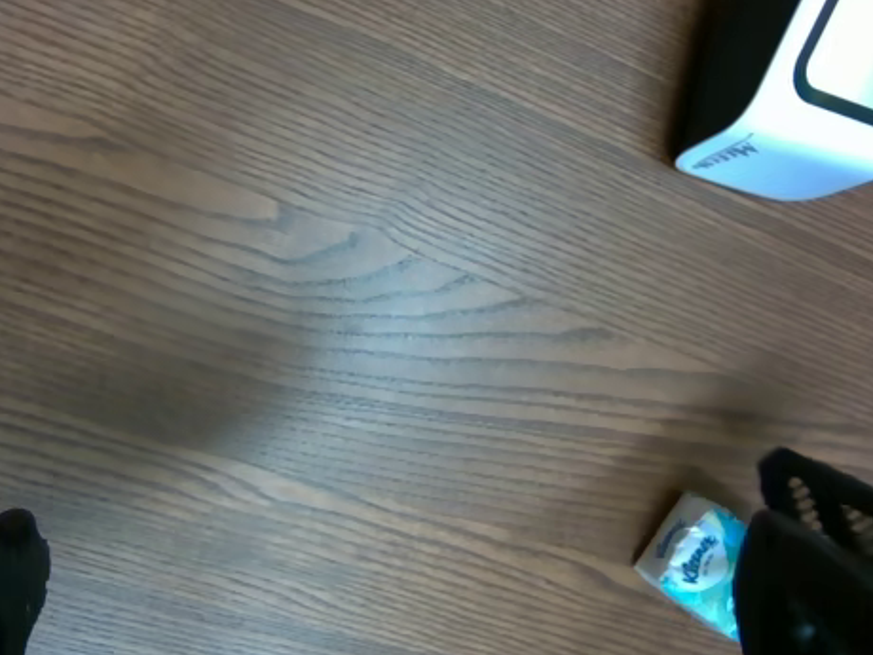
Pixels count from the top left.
From the end effector fingertips to the teal packet it is 4.9 cm.
